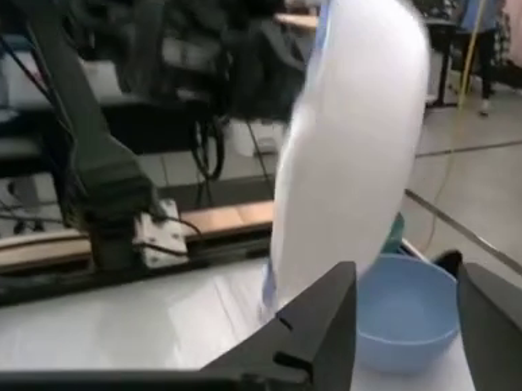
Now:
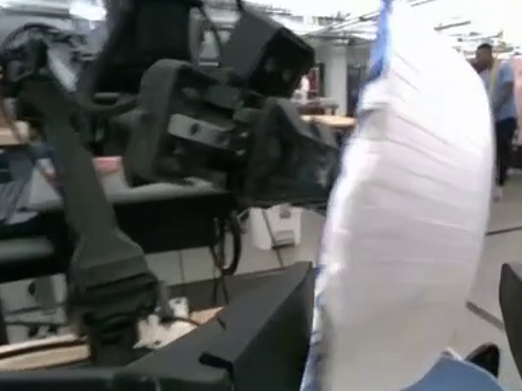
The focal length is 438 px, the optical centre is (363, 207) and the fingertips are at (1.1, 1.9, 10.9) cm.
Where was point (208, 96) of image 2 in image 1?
[195, 16]
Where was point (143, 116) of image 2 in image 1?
[139, 38]
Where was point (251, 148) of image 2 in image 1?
[237, 72]
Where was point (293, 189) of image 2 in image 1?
[275, 111]
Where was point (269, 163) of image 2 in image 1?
[253, 85]
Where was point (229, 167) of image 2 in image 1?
[216, 88]
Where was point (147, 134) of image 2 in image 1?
[143, 60]
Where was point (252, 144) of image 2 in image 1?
[238, 68]
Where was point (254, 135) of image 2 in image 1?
[239, 59]
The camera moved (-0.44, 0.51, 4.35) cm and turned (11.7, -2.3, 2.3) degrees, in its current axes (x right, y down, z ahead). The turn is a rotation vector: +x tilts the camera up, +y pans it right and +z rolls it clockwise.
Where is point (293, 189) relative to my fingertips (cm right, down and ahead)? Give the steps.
Same point in image 1: (275, 111)
Lens distortion: small, but the parallax is too slight for a reliable depth
Estimated depth ≈ 26.2 cm
Right of the camera = (x − centre x) × depth / focal length = (293 − 363) × 26.2 / 438 = -4.2 cm
Down from the camera = (y − centre y) × depth / focal length = (189 − 207) × 26.2 / 438 = -1.1 cm
From the fingertips = (right, down, depth) − fingertips = (-4.2, -1.1, 26.2) − (1.1, 1.9, 10.9) = (-5.3, -3.0, 15.3) cm
Is that point where the fingertips would close? no
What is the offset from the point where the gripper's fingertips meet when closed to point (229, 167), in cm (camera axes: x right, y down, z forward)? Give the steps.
Same point in image 1: (216, 88)
Lens distortion: small, but the parallax is too slight for a reliable depth
Estimated depth ≈ 25.3 cm
Right of the camera = (x − centre x) × depth / focal length = (229 − 363) × 25.3 / 438 = -7.7 cm
Down from the camera = (y − centre y) × depth / focal length = (167 − 207) × 25.3 / 438 = -2.3 cm
From the fingertips = (right, down, depth) − fingertips = (-7.7, -2.3, 25.3) − (1.1, 1.9, 10.9) = (-8.8, -4.2, 14.4) cm
Is that point where the fingertips would close? no
